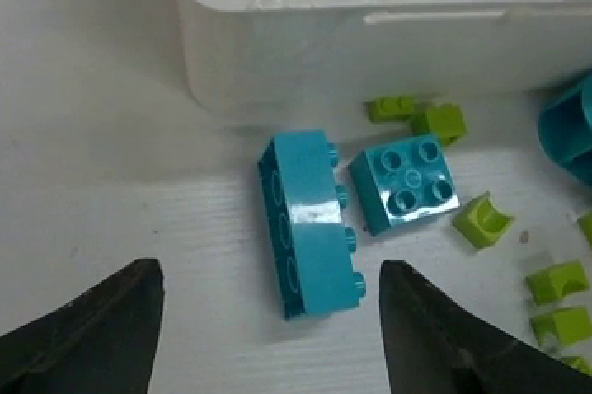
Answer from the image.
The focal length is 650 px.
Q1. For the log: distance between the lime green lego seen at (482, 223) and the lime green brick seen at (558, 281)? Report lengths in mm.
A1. 37

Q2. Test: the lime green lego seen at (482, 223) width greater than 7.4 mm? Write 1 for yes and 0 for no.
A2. 1

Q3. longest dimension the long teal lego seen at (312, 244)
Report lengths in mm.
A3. 64

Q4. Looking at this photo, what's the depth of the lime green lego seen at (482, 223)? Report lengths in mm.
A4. 258

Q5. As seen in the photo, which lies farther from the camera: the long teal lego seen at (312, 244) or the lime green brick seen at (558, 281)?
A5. lime green brick

